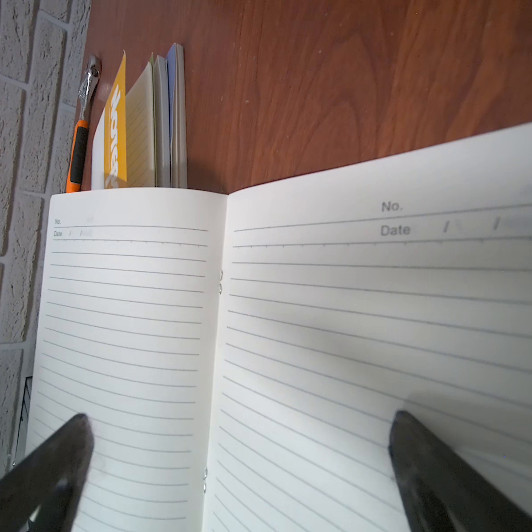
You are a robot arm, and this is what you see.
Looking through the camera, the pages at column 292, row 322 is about 129 mm away.
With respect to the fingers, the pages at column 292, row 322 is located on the right.
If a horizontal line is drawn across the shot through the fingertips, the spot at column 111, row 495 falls below it.
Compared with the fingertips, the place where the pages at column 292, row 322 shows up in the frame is higher.
